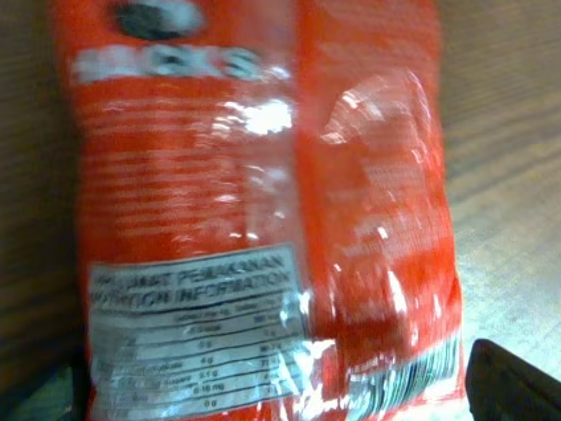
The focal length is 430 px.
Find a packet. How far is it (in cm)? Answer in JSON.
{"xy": [257, 174], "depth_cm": 8.7}
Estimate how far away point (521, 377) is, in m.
0.07
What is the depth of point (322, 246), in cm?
9.4
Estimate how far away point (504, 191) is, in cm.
17.9
